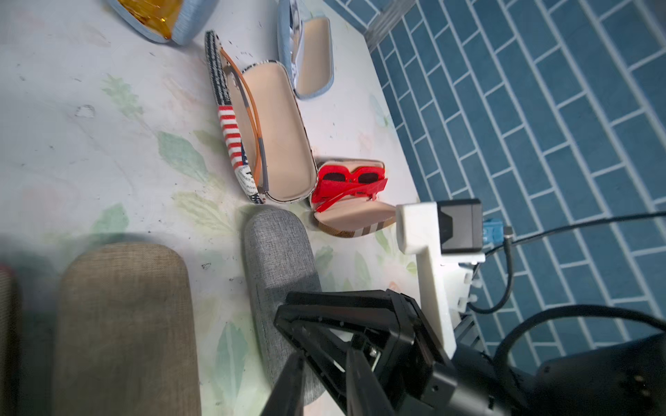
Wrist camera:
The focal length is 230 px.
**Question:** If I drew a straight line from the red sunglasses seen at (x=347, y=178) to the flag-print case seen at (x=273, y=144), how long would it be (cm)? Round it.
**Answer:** 10

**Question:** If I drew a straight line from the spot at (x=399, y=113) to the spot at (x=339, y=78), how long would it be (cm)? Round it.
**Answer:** 25

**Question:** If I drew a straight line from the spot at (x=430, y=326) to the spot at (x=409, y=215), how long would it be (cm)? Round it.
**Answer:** 7

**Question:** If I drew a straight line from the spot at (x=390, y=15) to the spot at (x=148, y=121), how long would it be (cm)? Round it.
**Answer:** 68

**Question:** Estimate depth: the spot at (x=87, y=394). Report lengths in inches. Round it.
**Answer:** 4

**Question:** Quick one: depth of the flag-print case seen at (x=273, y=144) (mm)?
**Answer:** 253

